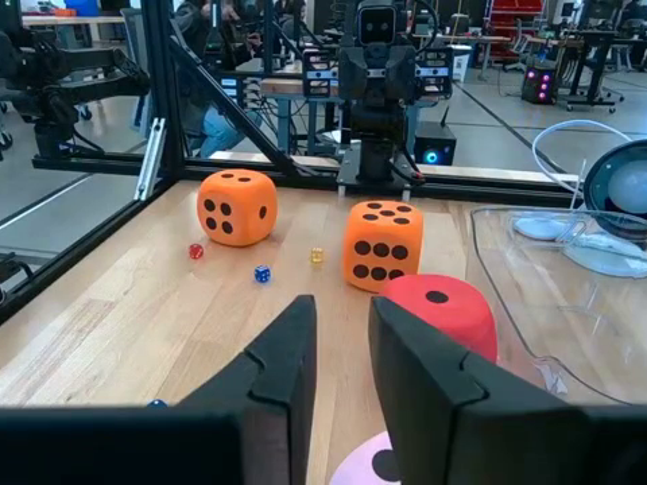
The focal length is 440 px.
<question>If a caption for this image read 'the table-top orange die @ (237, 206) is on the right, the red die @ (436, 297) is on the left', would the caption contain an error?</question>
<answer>yes</answer>
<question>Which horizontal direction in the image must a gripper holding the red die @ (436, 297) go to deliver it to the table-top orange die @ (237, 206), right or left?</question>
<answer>left</answer>
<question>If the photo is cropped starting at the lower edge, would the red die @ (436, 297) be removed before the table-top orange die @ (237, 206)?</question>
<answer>yes</answer>
